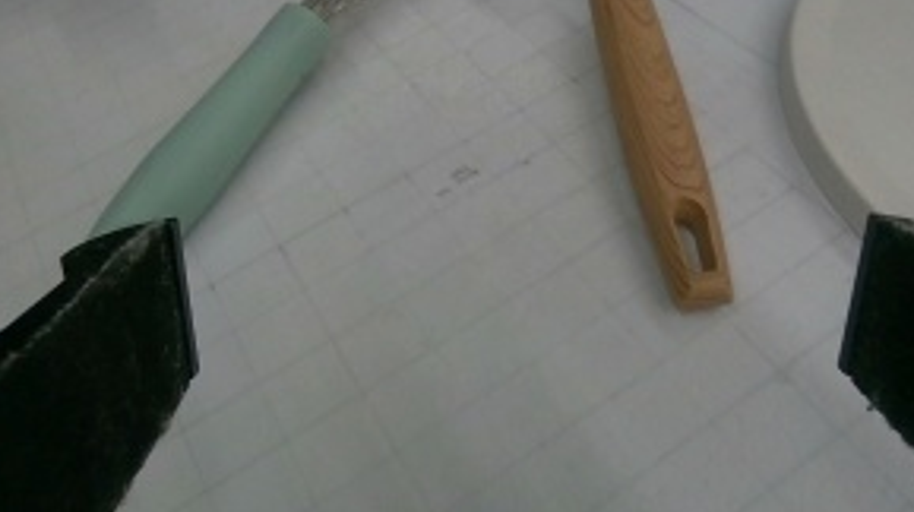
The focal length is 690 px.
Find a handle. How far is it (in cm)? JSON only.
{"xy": [653, 121], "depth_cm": 20.6}
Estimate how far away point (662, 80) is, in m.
0.213
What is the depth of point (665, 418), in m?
0.176
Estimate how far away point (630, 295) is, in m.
0.197
